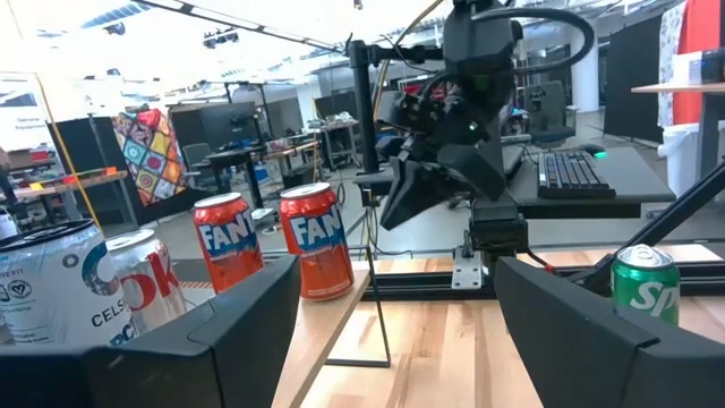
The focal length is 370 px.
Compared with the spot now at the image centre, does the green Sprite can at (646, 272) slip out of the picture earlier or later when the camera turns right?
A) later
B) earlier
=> A
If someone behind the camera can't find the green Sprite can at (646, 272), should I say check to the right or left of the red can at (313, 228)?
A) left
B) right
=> B
